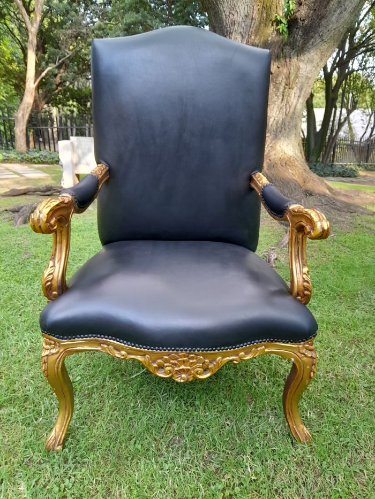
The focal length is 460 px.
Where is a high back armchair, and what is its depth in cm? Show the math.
Position in the image: (178, 222)
Endpoints: (178, 27), (178, 379)
Size in the image = 379 - 27 = 352 px
Real size ≈ 103.6 cm
Depth = focal length × real size / size in the image = 460 × 103.6 / 352 = 135.4 cm
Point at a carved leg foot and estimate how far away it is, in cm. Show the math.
Position in the image: (59, 389)
Endpoints: (53, 341), (62, 448)
Size in the image = √((62 - 53)² + (448 - 341)²) = 107 px
Real size ≈ 26.3 cm
Depth = focal length × real size / size in the image = 460 × 26.3 / 107 = 113.1 cm
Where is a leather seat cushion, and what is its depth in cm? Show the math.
Position in the image: (177, 298)
Endpoints: (53, 300), (308, 309)
Size in the image = √((308 - 53)² + (309 - 300)²) = 255 px
Real size ≈ 57.8 cm
Depth = focal length × real size / size in the image = 460 × 57.8 / 255 = 104.3 cm
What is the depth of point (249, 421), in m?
1.28
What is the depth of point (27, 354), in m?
1.51
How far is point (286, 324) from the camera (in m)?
1.03
